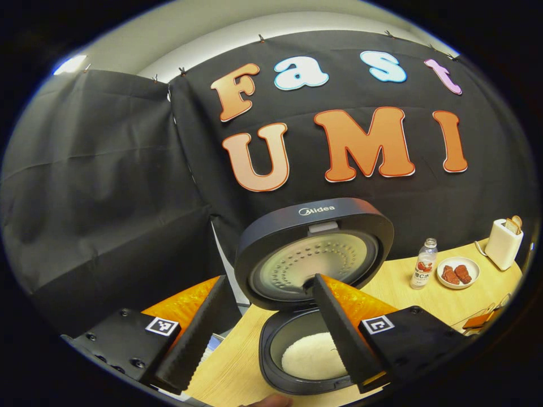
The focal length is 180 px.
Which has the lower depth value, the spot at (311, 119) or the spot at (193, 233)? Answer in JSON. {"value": "spot at (311, 119)"}
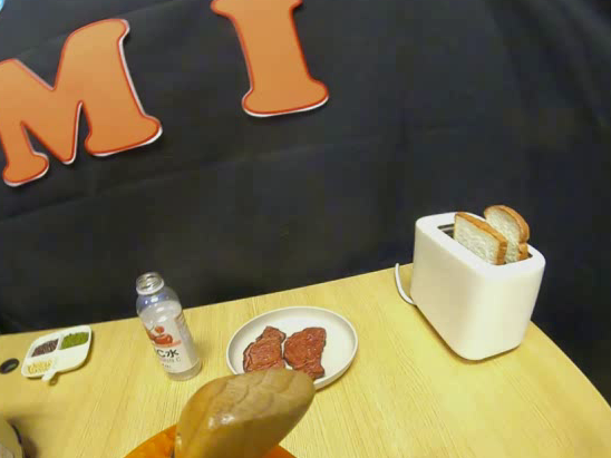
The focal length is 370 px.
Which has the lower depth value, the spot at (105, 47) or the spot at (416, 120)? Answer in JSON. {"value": "spot at (105, 47)"}
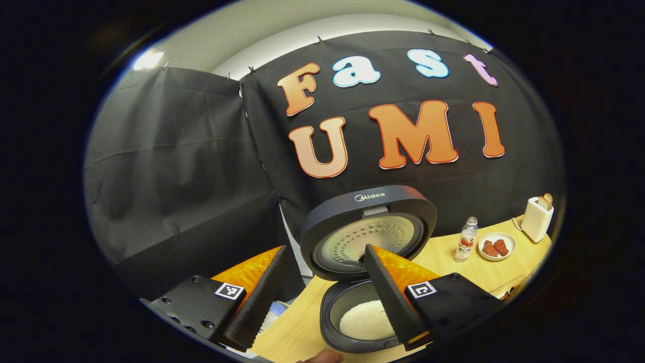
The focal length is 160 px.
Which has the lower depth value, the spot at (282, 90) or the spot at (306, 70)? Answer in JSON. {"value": "spot at (306, 70)"}
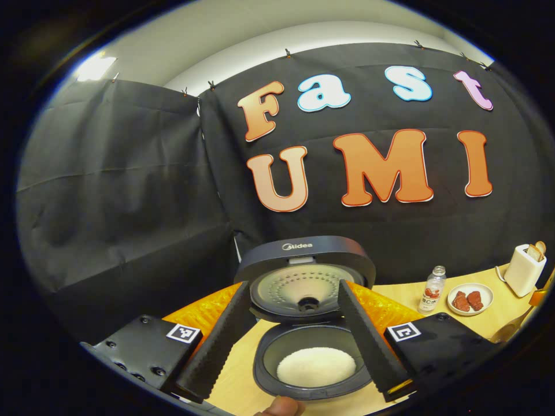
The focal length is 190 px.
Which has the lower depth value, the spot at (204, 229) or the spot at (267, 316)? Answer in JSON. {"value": "spot at (267, 316)"}
